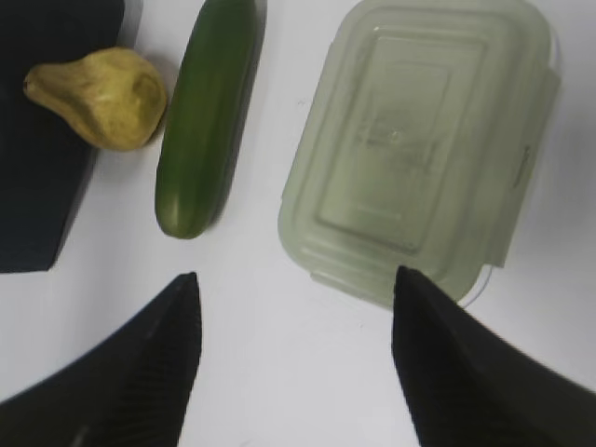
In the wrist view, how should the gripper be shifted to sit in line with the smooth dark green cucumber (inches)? left by 2.1 inches, up by 0.2 inches
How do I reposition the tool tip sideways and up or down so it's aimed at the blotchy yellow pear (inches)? left by 4.9 inches, up by 0.5 inches
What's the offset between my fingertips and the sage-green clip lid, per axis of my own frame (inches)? right by 2.2 inches, up by 0.5 inches, forward by 3.6 inches
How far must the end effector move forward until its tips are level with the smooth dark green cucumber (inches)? 7.4 inches
